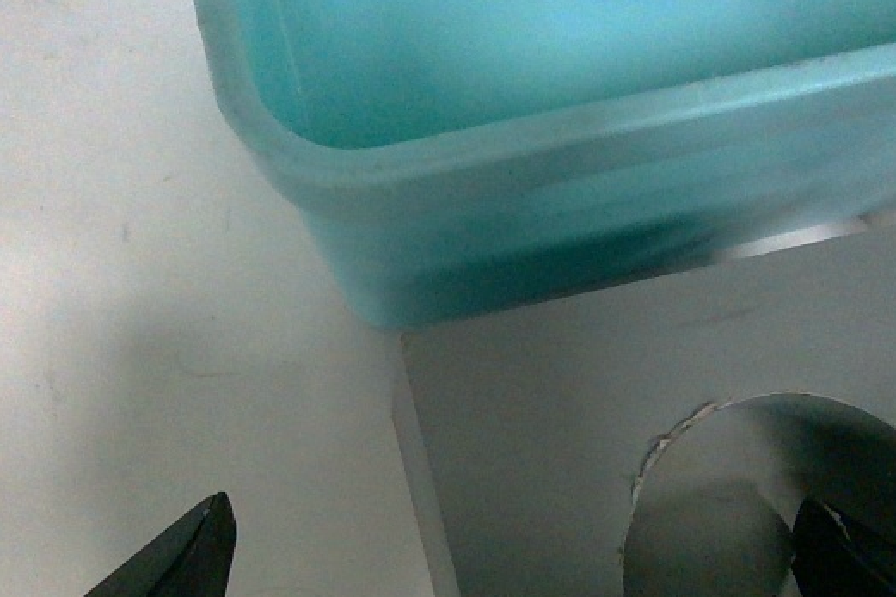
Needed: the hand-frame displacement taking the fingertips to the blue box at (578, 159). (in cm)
right 1 centimeter, up 5 centimeters and forward 1 centimeter
